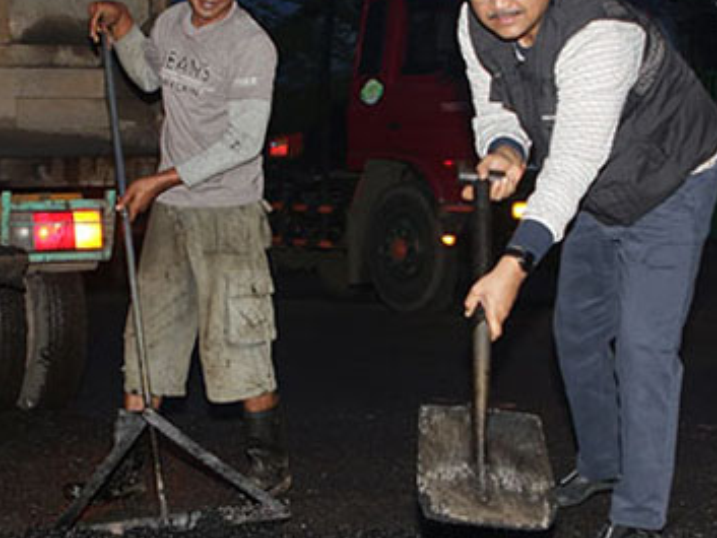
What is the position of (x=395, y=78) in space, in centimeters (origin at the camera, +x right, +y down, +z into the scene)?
(29, -153, 1126)

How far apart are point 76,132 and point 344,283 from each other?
22.7 ft

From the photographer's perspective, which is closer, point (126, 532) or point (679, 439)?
point (126, 532)

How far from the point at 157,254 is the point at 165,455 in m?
1.22

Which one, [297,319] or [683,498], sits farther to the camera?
[297,319]

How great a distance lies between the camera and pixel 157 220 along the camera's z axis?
526 centimetres

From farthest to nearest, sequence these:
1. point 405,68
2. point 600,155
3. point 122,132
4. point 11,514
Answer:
point 405,68
point 122,132
point 11,514
point 600,155

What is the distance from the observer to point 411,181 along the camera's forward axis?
37.7 ft

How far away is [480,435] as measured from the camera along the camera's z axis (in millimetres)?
4209

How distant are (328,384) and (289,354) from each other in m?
1.26

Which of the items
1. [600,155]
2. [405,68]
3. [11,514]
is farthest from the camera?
[405,68]

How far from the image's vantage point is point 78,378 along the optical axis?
22.2 feet

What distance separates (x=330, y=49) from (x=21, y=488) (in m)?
7.21

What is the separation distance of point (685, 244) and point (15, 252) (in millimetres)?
2997

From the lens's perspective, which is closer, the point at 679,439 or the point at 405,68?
the point at 679,439

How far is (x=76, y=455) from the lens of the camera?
244 inches

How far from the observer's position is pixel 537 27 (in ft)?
13.5

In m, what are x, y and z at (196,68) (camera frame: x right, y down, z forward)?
(-0.59, -0.74, 5.12)

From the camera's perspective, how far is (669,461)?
172 inches

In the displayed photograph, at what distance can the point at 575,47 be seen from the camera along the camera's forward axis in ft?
13.1

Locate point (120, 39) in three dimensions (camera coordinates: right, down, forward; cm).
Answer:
(-92, -89, 543)

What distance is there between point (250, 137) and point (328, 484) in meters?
1.49

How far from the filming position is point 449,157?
10.9 meters
